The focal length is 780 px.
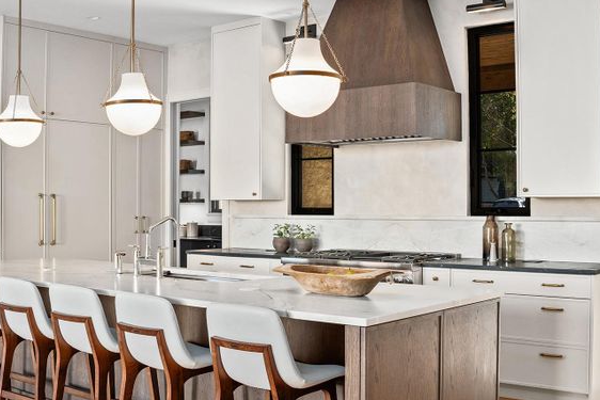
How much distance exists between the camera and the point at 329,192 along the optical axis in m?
6.65

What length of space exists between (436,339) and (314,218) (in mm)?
3532

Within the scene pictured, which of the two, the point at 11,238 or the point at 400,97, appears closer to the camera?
the point at 400,97

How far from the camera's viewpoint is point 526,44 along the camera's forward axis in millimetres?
5088

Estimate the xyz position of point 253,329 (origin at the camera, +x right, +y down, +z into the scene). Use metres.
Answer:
(-0.16, 0.46, 2.76)

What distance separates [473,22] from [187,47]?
3134 millimetres

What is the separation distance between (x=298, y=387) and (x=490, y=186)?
11.0 feet

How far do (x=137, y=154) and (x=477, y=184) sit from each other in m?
3.48

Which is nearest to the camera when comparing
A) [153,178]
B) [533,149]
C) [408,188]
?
[533,149]

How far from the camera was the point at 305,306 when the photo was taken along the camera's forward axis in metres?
2.94

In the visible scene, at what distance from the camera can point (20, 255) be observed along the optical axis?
6679 mm

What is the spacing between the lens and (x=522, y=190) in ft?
16.9

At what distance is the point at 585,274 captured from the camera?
4566mm

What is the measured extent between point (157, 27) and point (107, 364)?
13.8ft

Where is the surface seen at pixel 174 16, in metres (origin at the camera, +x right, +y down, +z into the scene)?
(-1.07, -1.56, 6.65)

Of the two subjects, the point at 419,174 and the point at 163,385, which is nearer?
the point at 163,385

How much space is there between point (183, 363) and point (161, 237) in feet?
15.8

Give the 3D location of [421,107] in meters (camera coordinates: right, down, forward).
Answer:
(0.82, -0.63, 5.29)

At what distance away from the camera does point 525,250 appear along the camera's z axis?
214 inches

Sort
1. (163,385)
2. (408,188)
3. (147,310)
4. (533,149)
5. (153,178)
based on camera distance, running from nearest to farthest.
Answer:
(147,310) → (163,385) → (533,149) → (408,188) → (153,178)

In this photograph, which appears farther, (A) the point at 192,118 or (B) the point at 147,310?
(A) the point at 192,118

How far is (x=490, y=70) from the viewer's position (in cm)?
571

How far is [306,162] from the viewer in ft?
22.3
